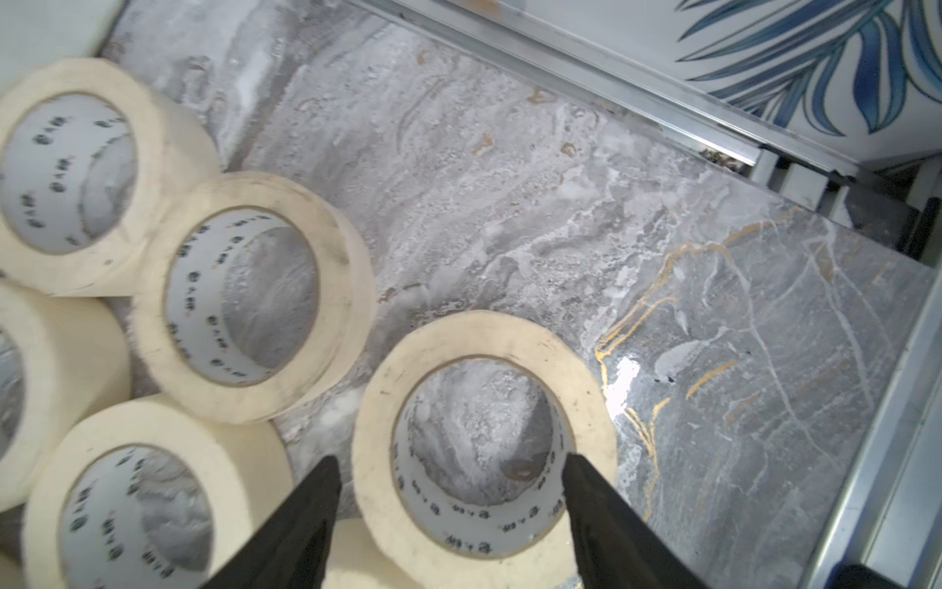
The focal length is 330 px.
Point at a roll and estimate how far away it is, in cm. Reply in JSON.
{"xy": [456, 543], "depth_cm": 15.0}
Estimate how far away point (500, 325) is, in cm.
14.7
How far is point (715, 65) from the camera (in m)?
0.21
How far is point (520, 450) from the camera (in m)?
0.18
